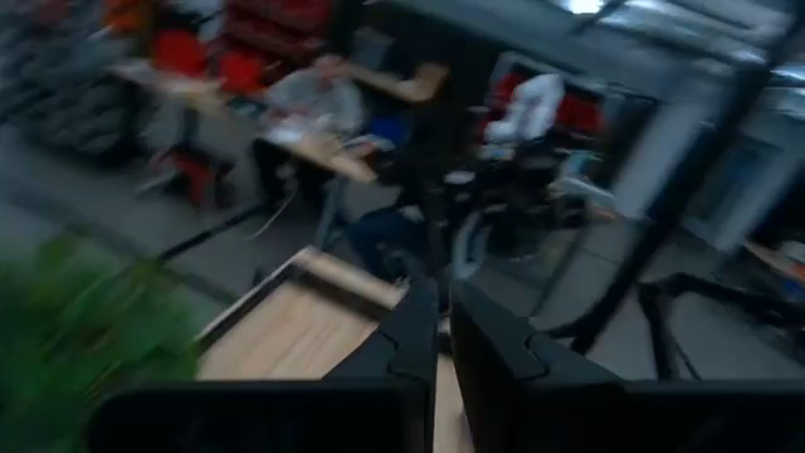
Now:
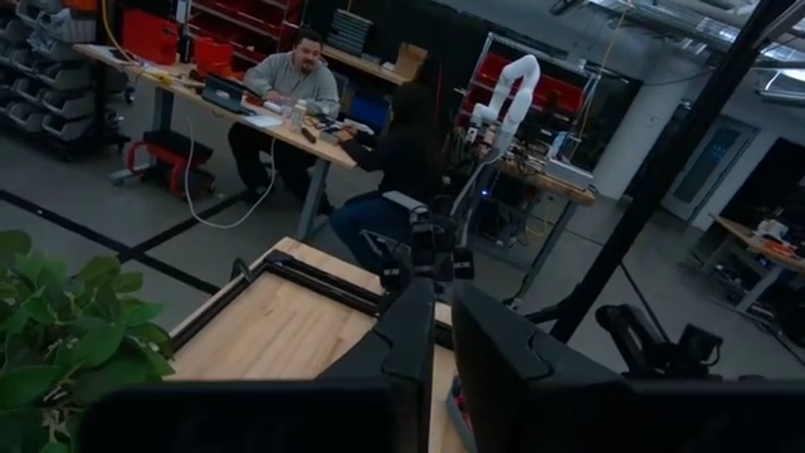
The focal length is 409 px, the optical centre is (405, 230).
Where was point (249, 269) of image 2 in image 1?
[270, 278]
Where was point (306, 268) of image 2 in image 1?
[325, 278]
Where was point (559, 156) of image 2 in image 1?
[579, 175]
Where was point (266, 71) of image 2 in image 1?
[287, 88]
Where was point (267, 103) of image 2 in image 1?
[287, 119]
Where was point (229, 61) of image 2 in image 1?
[253, 78]
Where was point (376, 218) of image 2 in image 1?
[392, 232]
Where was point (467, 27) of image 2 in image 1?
[483, 46]
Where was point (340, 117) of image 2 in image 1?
[358, 133]
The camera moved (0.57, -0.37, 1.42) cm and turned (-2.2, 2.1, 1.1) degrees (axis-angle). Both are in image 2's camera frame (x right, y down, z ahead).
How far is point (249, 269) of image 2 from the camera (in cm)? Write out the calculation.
Same point in image 1: (270, 278)
Lens distortion: small
Corrected for the turn = (270, 278) rotated by (2.2, -2.1, -1.1) degrees = (255, 265)
Parallax in x = 255 - 249 = 6 px, too small to triangulate
Estimated depth ≈ 100.3 cm
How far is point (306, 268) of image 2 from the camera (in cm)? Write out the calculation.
Same point in image 1: (325, 278)
Lens distortion: small
Corrected for the turn = (325, 278) rotated by (2.2, -2.1, -1.1) degrees = (310, 264)
Parallax in x = 310 - 306 = 4 px, too small to triangulate
Estimated depth ≈ 109.3 cm
